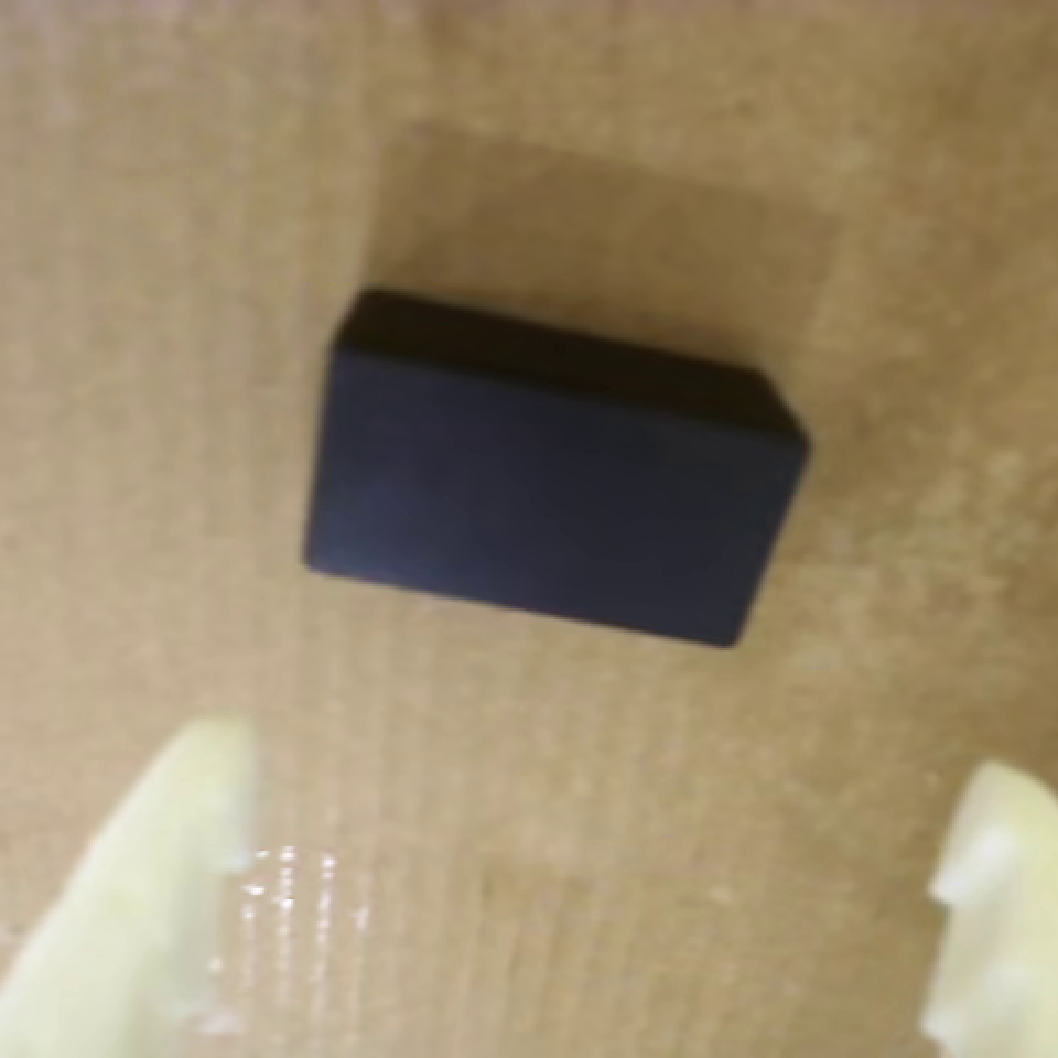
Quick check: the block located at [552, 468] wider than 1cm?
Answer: yep
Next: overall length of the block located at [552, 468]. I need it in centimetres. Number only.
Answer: 3.4
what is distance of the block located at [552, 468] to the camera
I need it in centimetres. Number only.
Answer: 13.3
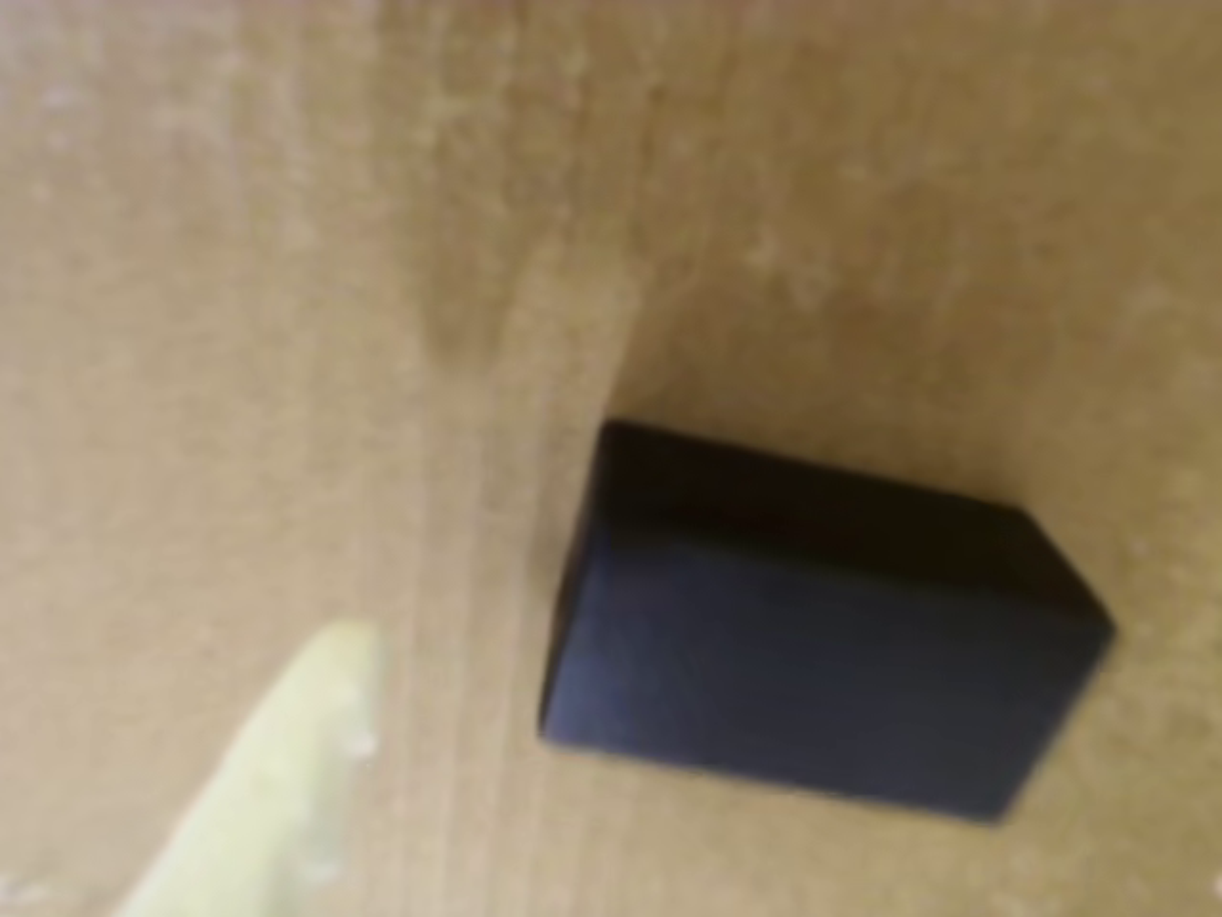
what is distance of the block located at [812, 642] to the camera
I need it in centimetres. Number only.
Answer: 10.4
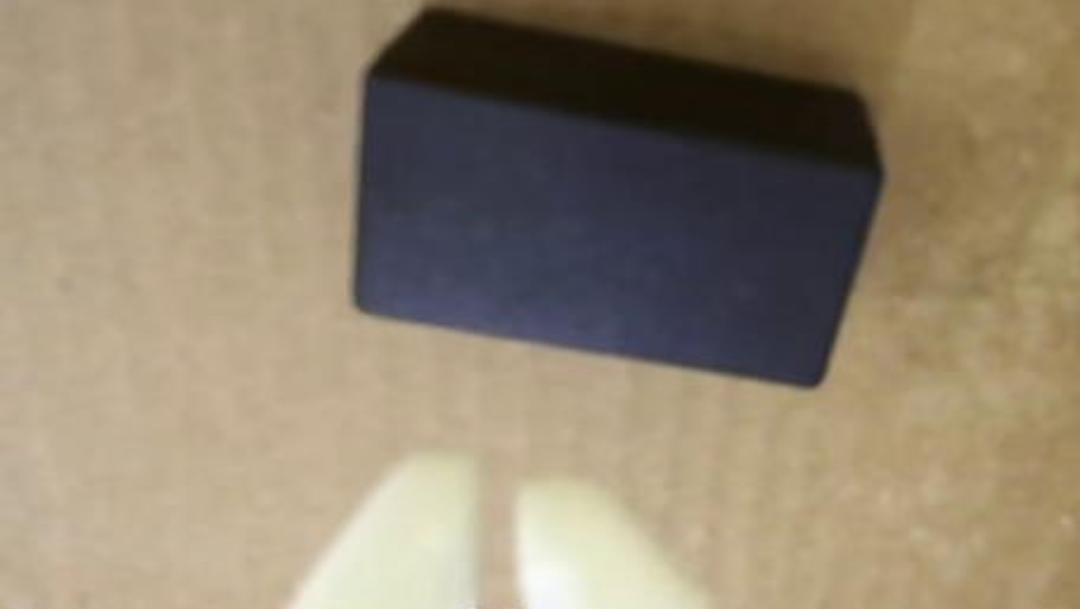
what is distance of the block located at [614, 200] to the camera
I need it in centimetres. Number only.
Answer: 13.4
